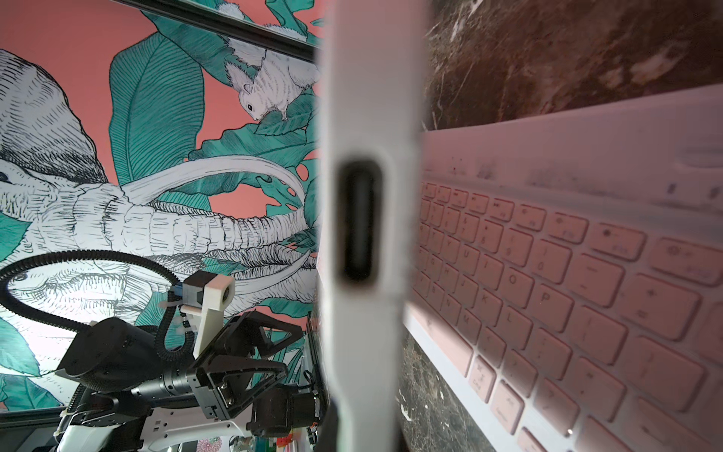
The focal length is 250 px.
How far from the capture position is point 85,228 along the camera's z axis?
618mm

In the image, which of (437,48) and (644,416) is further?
(437,48)

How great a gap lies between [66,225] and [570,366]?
932 millimetres

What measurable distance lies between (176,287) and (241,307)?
1.776 ft

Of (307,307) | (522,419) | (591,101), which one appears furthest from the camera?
(307,307)

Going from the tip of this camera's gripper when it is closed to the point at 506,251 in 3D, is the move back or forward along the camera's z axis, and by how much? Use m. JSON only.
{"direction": "forward", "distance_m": 0.023}

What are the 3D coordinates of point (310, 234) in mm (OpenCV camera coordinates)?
(-149, 6, 793)

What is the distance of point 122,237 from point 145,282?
0.126m

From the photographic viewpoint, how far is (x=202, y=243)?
707 millimetres

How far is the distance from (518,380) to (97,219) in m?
0.880

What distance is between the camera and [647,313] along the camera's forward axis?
0.072 meters

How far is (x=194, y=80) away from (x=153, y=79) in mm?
87

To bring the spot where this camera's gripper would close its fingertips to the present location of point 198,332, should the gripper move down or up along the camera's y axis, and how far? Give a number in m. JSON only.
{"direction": "down", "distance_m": 0.054}

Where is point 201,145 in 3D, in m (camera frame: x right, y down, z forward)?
(-0.402, -0.209, 0.652)

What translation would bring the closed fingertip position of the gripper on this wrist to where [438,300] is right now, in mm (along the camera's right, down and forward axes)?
(51, -10, 65)

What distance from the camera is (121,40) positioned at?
561 millimetres

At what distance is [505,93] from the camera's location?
18.0 cm

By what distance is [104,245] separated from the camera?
0.638m

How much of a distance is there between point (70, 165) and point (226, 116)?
35.9cm

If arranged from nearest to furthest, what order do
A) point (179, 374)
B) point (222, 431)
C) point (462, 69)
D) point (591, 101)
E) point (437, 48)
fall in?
point (222, 431) < point (591, 101) < point (462, 69) < point (437, 48) < point (179, 374)

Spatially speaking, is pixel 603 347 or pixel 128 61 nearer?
pixel 603 347

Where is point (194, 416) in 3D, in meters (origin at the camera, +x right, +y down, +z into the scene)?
(-0.322, 0.338, 0.498)

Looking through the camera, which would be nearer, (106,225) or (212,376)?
(212,376)

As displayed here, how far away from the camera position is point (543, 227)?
0.336ft

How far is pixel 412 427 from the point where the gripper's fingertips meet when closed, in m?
0.211

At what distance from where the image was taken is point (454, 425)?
0.657 ft

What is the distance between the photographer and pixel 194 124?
2.091 feet
